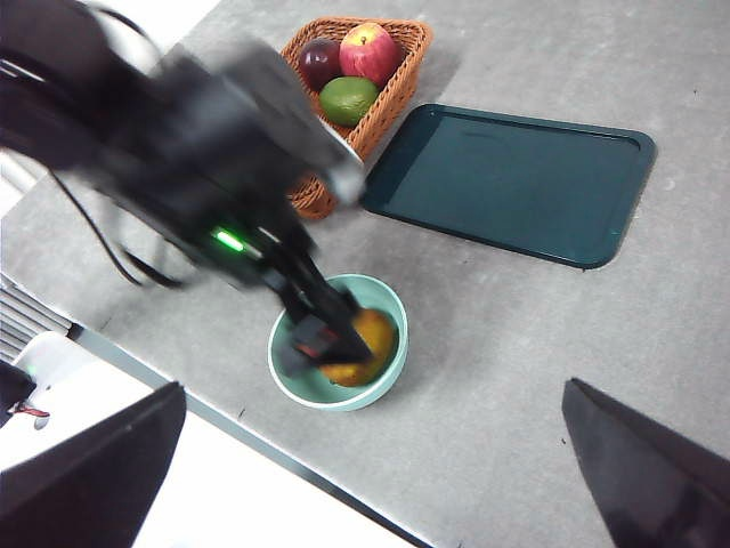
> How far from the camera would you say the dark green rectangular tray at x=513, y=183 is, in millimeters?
about 516 millimeters
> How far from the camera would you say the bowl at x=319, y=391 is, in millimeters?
about 429 millimeters
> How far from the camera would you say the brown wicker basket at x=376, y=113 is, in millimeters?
about 549 millimeters
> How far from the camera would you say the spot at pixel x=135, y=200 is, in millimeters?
about 268 millimeters
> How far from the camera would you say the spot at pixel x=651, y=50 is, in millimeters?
about 565 millimeters
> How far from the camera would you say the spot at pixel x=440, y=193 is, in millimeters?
about 536 millimeters
